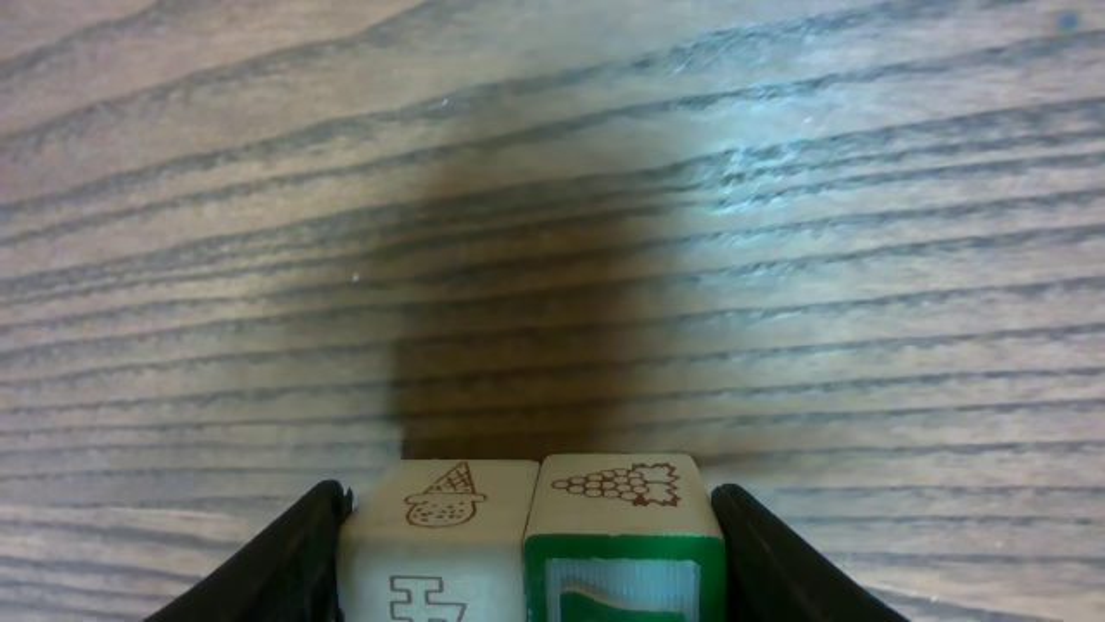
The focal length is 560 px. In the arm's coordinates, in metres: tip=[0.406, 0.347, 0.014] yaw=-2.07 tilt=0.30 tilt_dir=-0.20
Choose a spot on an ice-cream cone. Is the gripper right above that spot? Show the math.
Ice-cream cone: pixel (442, 498)
Where the gripper would land: (546, 514)
Error right in the image ≈ -0.019 m
Error up in the image ≈ 0.001 m
Image right, in the arm's axes = (cos(yaw), sin(yaw)) = (cos(-2.07), sin(-2.07)) = (-0.479, -0.878)
Image up, in the arm's axes = (-sin(yaw), cos(yaw)) = (0.878, -0.479)
Move = error right × image right + error up × image up = -0.019 × (-0.479, -0.878) + 0.001 × (0.878, -0.479) = (0.010, 0.016) m
New position = tip + move = (0.406, 0.347) + (0.010, 0.016) = (0.416, 0.363) m
Length of the move = √(0.010² + 0.016²) = 0.019 m
Lined up (within 0.02 m)? 0.019 < 0.02, so yes
